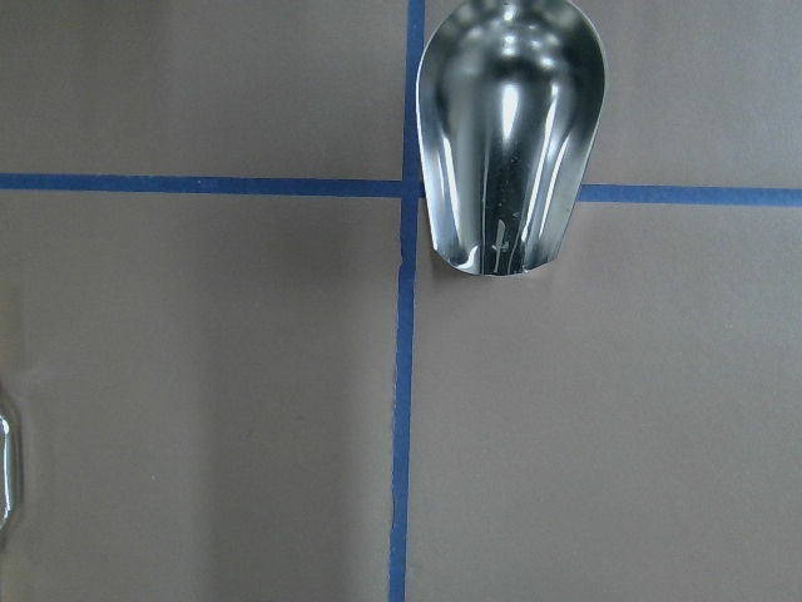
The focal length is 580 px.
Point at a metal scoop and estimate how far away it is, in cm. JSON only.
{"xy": [510, 75], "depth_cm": 30.2}
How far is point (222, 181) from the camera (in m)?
0.348
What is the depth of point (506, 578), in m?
0.348
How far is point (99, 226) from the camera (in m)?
0.353
